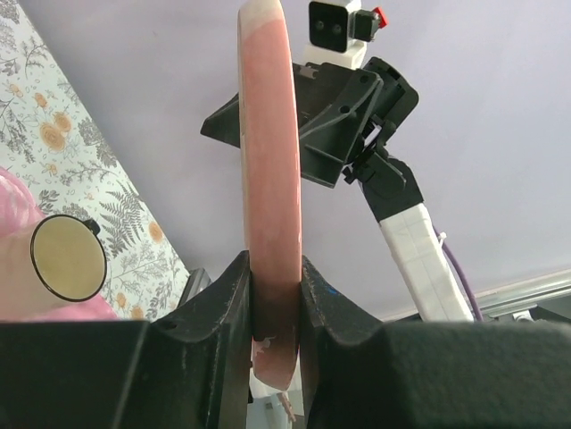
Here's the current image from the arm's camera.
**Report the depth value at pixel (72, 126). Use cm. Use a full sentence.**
Seen from the camera, pixel (72, 126) lies at a depth of 53.2 centimetres.

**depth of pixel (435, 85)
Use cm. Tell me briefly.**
The camera depth at pixel (435, 85) is 57.9 centimetres.

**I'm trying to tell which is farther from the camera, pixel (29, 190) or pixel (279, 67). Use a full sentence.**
Comparing pixel (279, 67) and pixel (29, 190), the more distant object is pixel (29, 190).

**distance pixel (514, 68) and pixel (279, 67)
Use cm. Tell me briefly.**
Going straight from pixel (514, 68) to pixel (279, 67) covers 63.2 centimetres.

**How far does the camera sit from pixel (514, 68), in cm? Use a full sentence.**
Relative to the camera, pixel (514, 68) sits at a depth of 56.6 centimetres.

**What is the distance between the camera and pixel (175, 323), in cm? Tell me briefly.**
The depth of pixel (175, 323) is 7.4 centimetres.

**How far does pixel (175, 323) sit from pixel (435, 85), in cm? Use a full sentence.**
Measured in 3D, the distance from pixel (435, 85) to pixel (175, 323) is 62.8 centimetres.

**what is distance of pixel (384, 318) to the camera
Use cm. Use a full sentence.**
From the viewpoint of this photo, pixel (384, 318) is 83.9 centimetres away.

